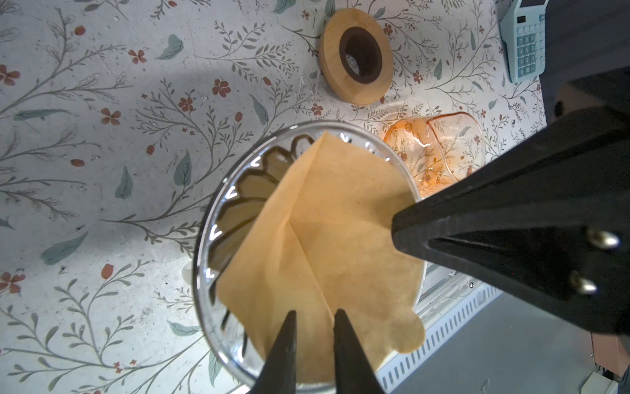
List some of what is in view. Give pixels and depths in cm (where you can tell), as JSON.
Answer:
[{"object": "calculator", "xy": [523, 41], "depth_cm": 41.2}, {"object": "glass dripper", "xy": [218, 218]}]

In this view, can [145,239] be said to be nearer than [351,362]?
No

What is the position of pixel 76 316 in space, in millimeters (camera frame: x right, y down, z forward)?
(-189, 88, 175)

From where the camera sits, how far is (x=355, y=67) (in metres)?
0.285

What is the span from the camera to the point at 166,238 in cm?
20.0

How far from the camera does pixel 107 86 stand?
184 millimetres

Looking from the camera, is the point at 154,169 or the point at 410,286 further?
the point at 154,169

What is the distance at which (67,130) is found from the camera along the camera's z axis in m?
0.173

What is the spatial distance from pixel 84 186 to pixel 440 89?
447 millimetres

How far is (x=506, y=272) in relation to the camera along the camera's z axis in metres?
0.092

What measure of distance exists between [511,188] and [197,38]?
0.868ft

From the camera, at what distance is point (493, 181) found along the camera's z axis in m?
0.083

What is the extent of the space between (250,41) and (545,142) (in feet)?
0.829

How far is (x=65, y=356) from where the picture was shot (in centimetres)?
17.2

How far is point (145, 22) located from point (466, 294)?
52.9cm

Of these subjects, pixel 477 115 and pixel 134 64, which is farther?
pixel 477 115

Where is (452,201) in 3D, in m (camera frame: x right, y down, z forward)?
(0.055, 0.002, 0.089)

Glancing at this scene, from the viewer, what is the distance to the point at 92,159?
0.588 ft
